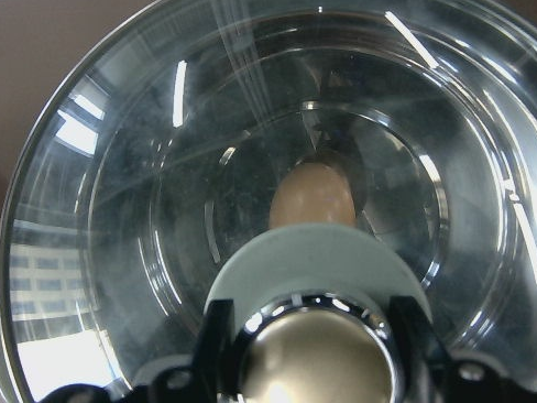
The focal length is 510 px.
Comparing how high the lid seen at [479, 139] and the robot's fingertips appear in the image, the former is higher.
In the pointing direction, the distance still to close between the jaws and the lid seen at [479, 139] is 3 inches.
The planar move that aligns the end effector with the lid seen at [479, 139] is 3 inches to the right and 2 inches up.
